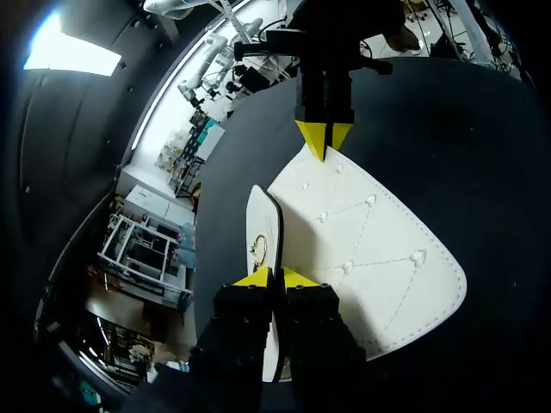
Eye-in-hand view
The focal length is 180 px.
The real-world distance between the point at (172, 158) and the point at (174, 329) is approximately 4668 millimeters.
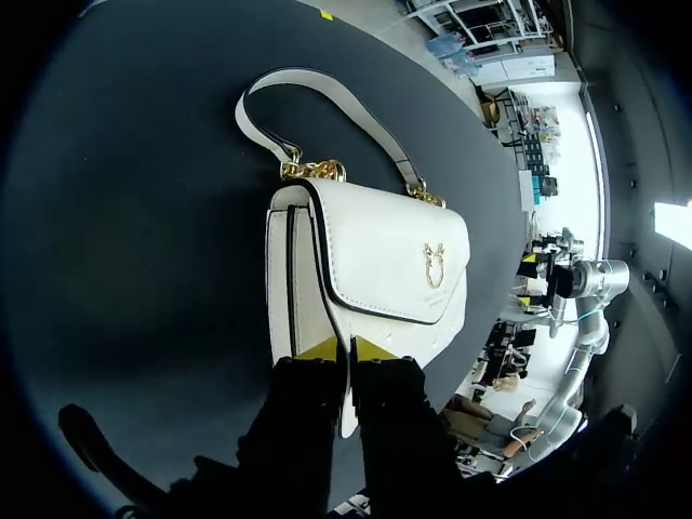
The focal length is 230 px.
The real-world distance between the bag at (380, 271) and the strap at (317, 80) is approximately 156 millimeters.
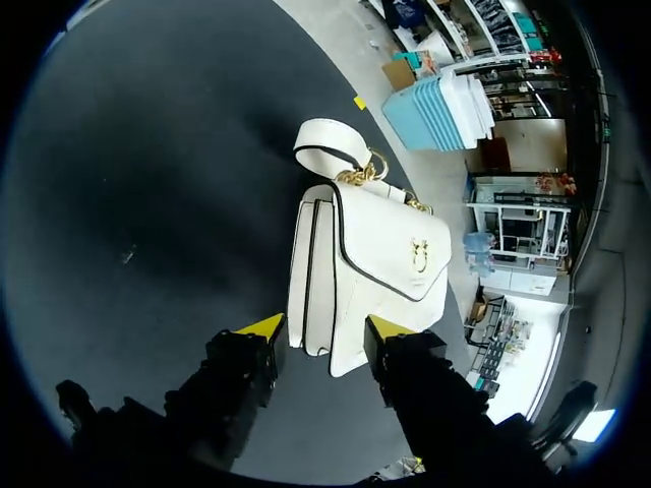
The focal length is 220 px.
The real-world distance between the point at (428, 184) and the bag at (376, 264) is approximately 2298 millimeters.
